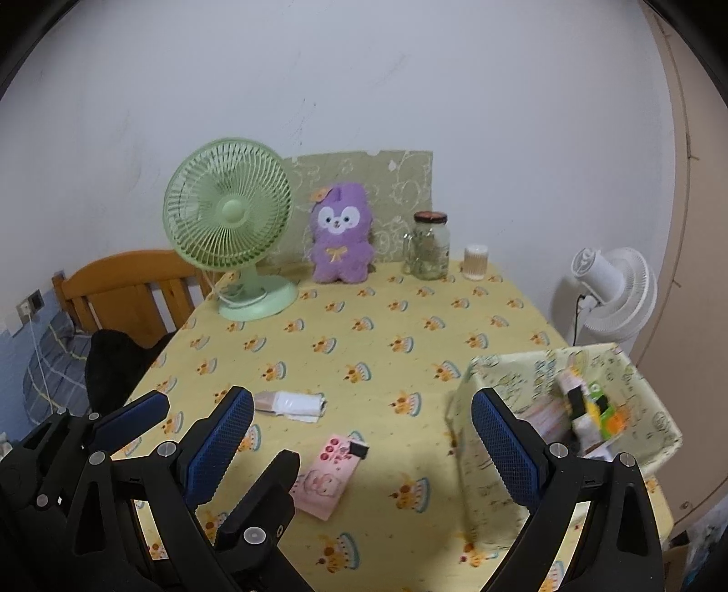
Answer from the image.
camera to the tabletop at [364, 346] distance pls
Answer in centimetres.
41.2 centimetres
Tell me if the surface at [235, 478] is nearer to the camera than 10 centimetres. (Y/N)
N
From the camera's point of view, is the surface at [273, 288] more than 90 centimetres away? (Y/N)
N
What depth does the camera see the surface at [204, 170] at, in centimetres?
32.2 centimetres
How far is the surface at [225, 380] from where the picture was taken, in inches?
14.0 inches
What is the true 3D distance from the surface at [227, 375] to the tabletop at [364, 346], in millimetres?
208 millimetres
